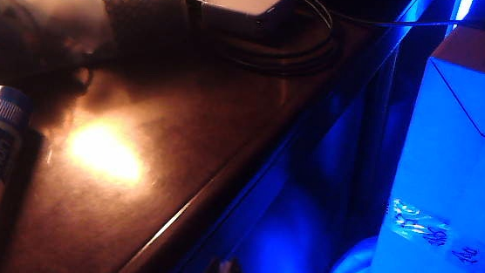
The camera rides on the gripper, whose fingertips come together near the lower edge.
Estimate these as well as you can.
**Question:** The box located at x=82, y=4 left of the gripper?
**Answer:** yes

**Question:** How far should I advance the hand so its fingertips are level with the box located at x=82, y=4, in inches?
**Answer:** 11 inches

